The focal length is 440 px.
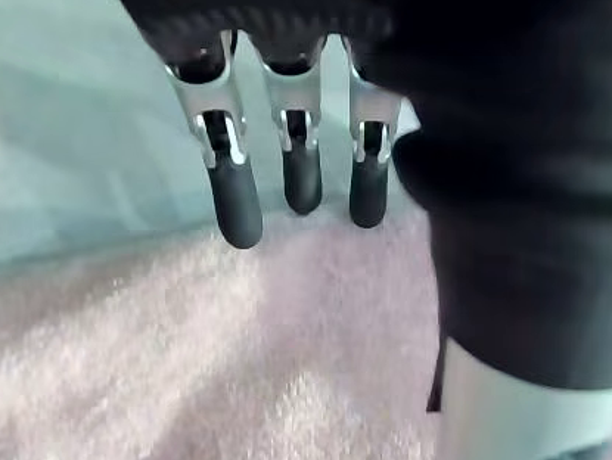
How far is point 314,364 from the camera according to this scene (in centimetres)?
14.3

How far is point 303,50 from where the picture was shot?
0.096 metres

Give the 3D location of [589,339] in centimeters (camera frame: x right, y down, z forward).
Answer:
(4.1, 1.6, 6.1)

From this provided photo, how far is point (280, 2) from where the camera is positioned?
0.218 ft

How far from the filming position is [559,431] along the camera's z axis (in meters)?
0.070

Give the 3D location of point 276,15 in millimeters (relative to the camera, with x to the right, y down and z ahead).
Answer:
(-4, -34, 70)

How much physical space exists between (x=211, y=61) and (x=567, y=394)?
0.100 meters

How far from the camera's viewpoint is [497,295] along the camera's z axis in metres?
0.065

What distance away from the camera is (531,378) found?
0.068m

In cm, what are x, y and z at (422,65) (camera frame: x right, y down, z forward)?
(1.6, -2.2, 5.8)

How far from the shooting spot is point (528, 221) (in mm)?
56

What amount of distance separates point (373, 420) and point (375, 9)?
4.83 inches

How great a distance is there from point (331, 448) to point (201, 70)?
0.118 meters

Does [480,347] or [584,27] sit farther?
[480,347]

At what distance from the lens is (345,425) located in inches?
5.61

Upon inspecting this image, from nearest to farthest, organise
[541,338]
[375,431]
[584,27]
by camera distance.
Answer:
[584,27] < [541,338] < [375,431]

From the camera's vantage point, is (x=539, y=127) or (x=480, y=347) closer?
(x=539, y=127)

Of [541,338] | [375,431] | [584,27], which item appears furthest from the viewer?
[375,431]

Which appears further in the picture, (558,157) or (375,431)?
(375,431)

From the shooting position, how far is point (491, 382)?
0.240 ft

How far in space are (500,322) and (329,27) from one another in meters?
0.053

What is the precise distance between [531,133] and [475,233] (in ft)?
0.054
